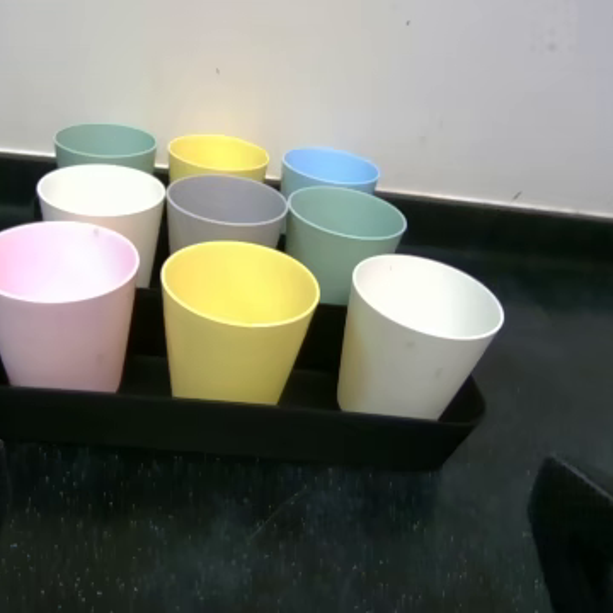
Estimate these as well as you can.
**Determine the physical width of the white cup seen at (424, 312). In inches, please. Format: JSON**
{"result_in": 2.6}

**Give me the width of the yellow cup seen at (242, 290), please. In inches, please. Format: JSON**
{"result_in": 2.7}

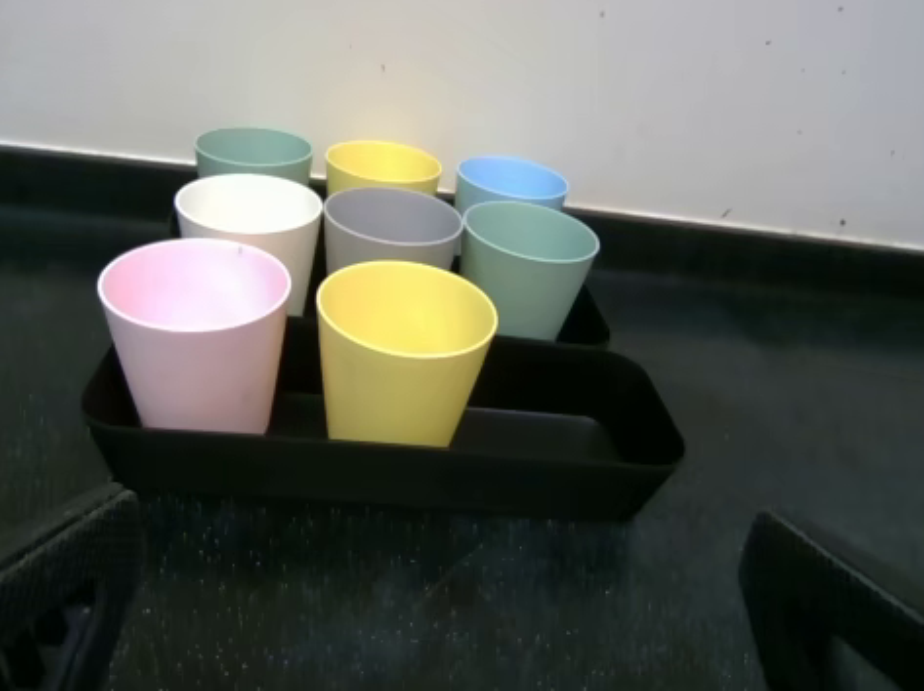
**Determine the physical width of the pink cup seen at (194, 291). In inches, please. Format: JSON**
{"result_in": 2.6}

